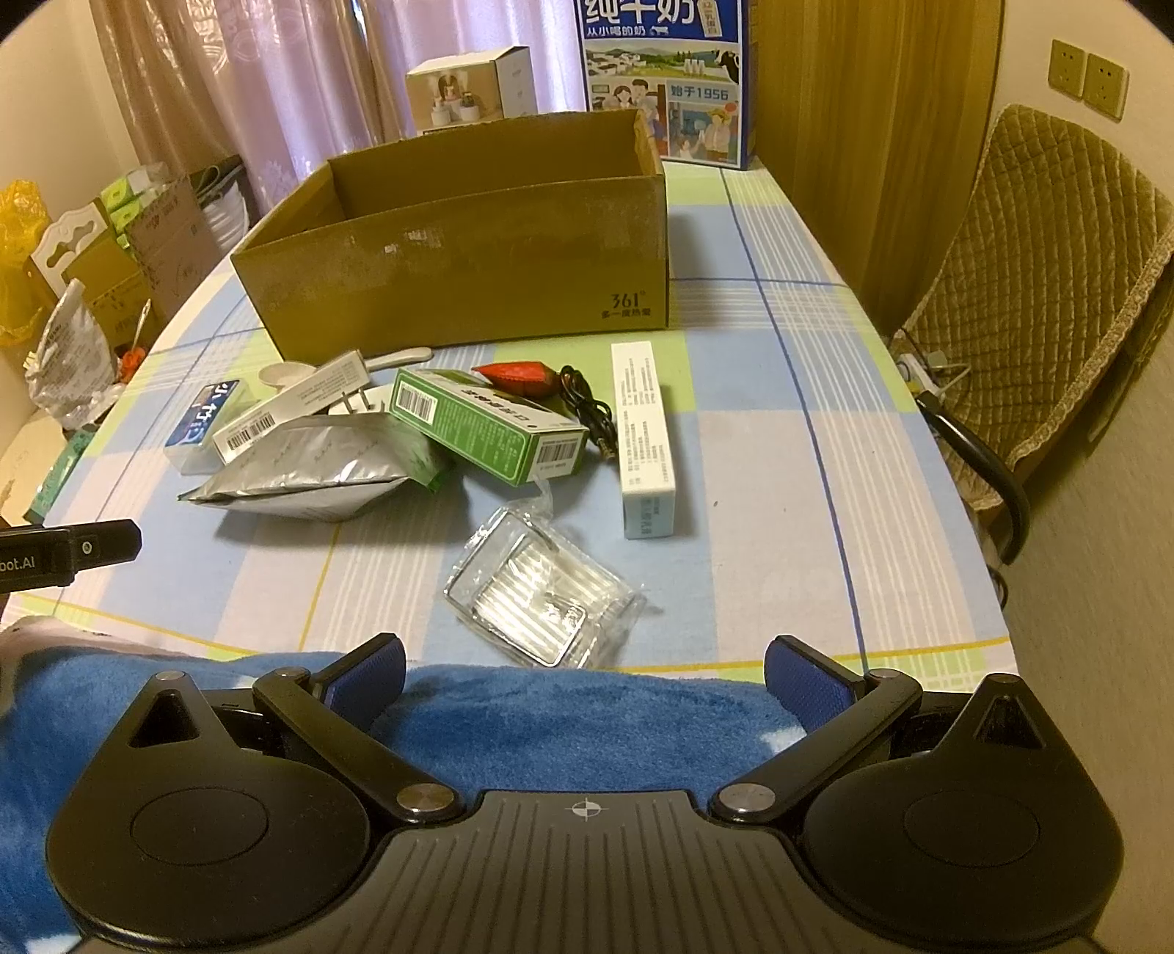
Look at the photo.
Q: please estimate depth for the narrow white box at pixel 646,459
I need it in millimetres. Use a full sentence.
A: The distance between the lens and the narrow white box at pixel 646,459 is 285 mm.
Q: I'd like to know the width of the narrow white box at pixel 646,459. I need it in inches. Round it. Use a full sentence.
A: Side to side, the width of the narrow white box at pixel 646,459 is about 1 in.
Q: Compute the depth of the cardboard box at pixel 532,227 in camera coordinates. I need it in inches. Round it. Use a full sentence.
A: The distance from the camera to the cardboard box at pixel 532,227 is 13 in.
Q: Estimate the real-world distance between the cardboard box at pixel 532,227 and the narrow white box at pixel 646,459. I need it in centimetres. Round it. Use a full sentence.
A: distance from the cardboard box at pixel 532,227 to the narrow white box at pixel 646,459 is roughly 18 cm
